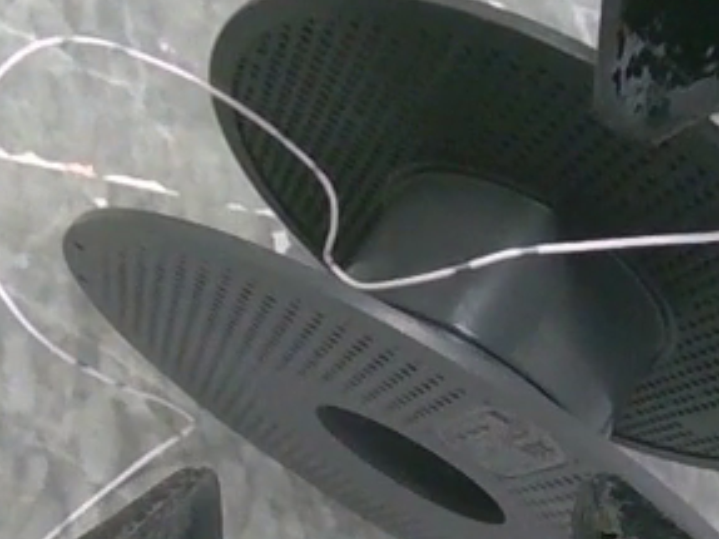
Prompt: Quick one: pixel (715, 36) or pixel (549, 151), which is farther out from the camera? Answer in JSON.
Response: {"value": "pixel (549, 151)"}

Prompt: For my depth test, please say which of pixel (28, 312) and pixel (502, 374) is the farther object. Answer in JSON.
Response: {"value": "pixel (28, 312)"}

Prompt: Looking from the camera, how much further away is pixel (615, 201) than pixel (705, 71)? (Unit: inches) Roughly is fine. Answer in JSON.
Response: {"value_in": 3}

